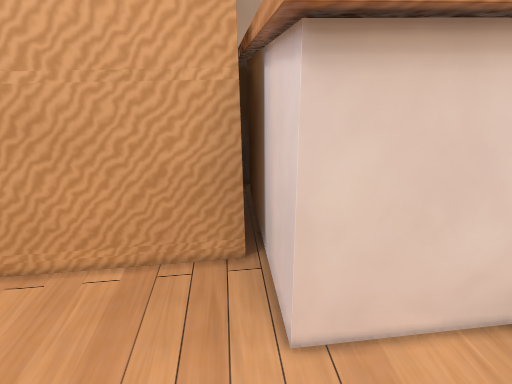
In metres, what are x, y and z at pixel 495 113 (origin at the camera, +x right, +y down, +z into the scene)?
(0.451, -0.148, 0.538)

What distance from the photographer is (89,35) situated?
0.759 metres

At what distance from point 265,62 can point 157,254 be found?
736 mm

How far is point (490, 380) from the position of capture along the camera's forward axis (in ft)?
2.050

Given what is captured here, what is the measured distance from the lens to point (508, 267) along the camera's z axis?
27.03 inches

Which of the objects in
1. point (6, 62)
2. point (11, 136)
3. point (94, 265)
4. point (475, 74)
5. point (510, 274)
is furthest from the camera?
point (94, 265)

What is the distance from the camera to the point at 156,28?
770 mm

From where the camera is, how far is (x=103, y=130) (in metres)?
0.850

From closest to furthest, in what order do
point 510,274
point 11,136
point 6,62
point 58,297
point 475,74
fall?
point 475,74
point 510,274
point 6,62
point 11,136
point 58,297

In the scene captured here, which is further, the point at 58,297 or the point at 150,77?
the point at 58,297

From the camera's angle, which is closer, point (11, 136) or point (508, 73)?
point (508, 73)

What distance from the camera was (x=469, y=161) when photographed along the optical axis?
570 mm

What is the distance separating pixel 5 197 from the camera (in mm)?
890

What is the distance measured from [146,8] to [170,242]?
710 mm

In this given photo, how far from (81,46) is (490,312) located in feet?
4.205

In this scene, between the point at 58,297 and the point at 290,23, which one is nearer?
the point at 290,23

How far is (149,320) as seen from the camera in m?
0.798

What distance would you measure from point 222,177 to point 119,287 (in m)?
0.489

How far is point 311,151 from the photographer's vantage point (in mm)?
526

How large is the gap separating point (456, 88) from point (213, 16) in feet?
2.016

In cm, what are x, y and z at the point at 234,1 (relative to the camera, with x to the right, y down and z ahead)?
(-5.8, -51.1, 76.7)

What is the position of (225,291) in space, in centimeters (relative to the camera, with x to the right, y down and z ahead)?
(-9.6, 31.4, 90.2)

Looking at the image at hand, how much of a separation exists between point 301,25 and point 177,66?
471mm
